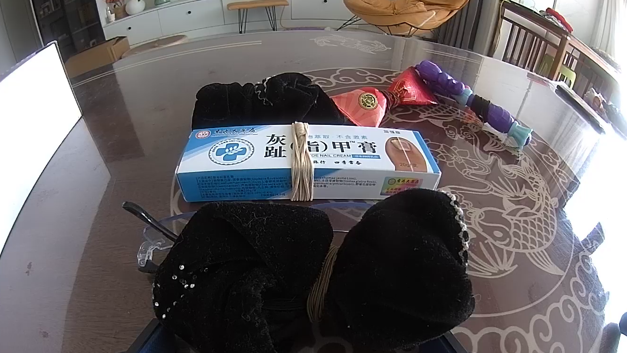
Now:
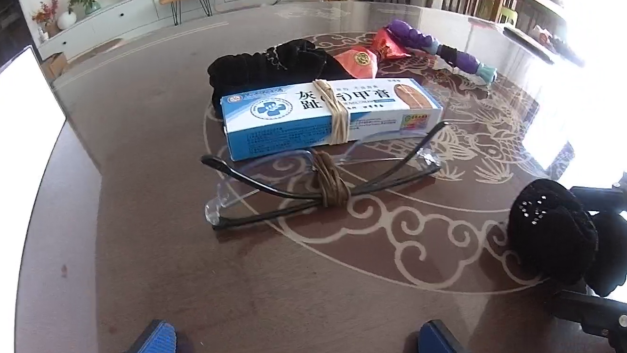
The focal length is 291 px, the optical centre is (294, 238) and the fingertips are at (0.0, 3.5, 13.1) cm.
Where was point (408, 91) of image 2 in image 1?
[404, 147]
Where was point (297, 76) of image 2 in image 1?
[282, 115]
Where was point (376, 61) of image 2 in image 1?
[386, 105]
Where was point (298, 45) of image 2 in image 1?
[286, 80]
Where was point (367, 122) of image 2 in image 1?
[338, 180]
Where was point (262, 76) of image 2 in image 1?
[246, 110]
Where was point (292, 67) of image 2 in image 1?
[277, 103]
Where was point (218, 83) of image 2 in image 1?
[195, 114]
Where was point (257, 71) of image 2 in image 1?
[242, 105]
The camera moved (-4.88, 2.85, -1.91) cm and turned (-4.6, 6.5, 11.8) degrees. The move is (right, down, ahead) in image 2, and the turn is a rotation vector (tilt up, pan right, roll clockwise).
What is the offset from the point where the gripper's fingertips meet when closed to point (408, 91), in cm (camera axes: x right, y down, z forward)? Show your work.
Same point in image 1: (404, 147)
Lens distortion: too large to triangulate
Depth by eye ≈ 17.9 cm
Right of the camera ≈ 8.3 cm
Down from the camera ≈ -10.6 cm
From the fingertips = (right, down, depth) − fingertips = (8.3, -10.6, 17.9) − (0.0, 3.5, 13.1) = (8.3, -14.1, 4.8) cm
Between the fingers? no
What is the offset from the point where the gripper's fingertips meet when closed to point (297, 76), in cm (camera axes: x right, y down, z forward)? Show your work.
Same point in image 1: (282, 115)
Lens distortion: large, but it mostly cancels out here
Without the rotation = (282, 115) rotated by (4.6, -6.5, -11.8) degrees = (219, 93)
Disparity in x = 219 − 297 = -78 px
Pixels from centre = 219 − 294 = -75 px
Depth = (focal length × move right − pixels from centre × move ahead) ÷ disparity = (291 × (-4.88) − (-75) × (-1.91)) ÷ (-78) = (-1420.08 − 143.25) ÷ (-78) = -1563.33 ÷ (-78) = 20.0 cm
Right of the camera ≈ 0.2 cm
Down from the camera ≈ -12.5 cm
From the fingertips = (right, down, depth) − fingertips = (0.2, -12.5, 20.0) − (0.0, 3.5, 13.1) = (0.2, -16.0, 6.9) cm
Between the fingers? no
